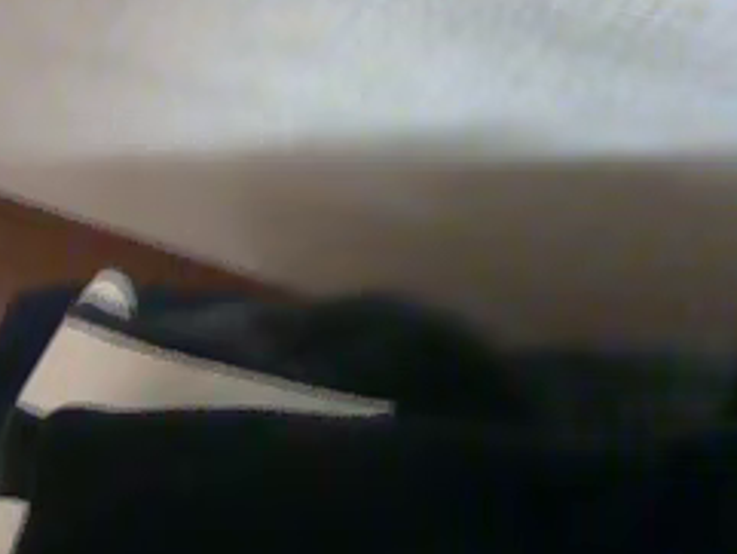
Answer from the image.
Operator: Farther one, the point at x=463, y=96 or the point at x=65, y=267?
Robot: The point at x=65, y=267 is more distant.
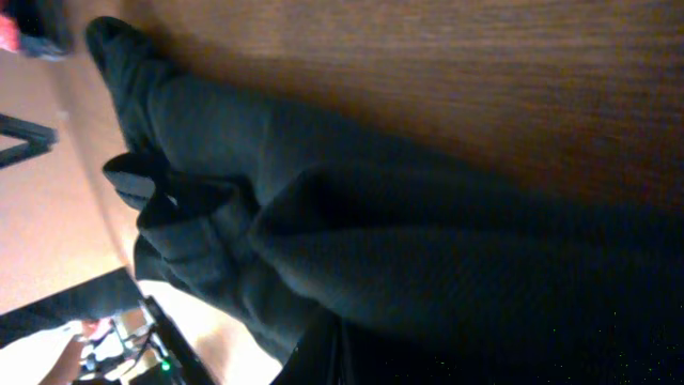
Operator: Farther one, the point at x=321, y=249 or the point at x=201, y=133?
Robot: The point at x=201, y=133 is more distant.
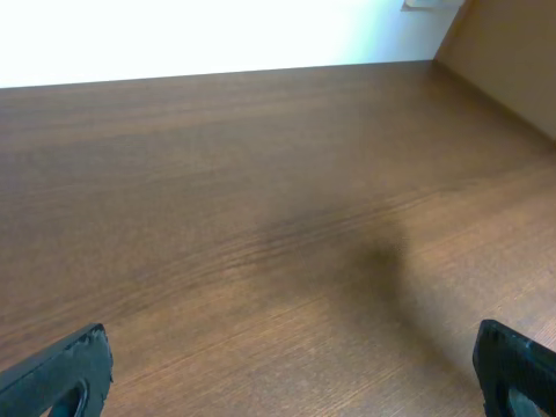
Operator: Farther one, the point at x=122, y=221 or the point at x=528, y=185?
Robot: The point at x=528, y=185 is more distant.
